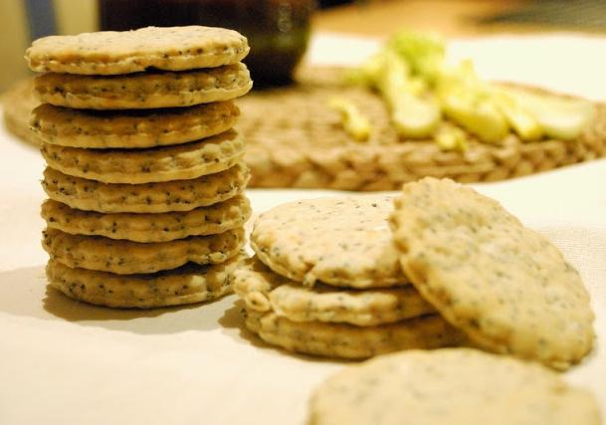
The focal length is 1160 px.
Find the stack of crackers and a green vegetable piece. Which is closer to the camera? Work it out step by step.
Stack of crackers: pixel (413, 279), depth ≈ 29.7 cm
Green vegetable piece: pixel (555, 112), depth ≈ 49.6 cm
Compare the depths: 29.7 < 49.6
Answer: stack of crackers
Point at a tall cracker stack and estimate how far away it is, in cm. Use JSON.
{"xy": [141, 163], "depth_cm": 32.7}
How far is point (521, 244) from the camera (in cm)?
32.4
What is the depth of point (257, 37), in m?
0.547
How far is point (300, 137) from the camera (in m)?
0.487
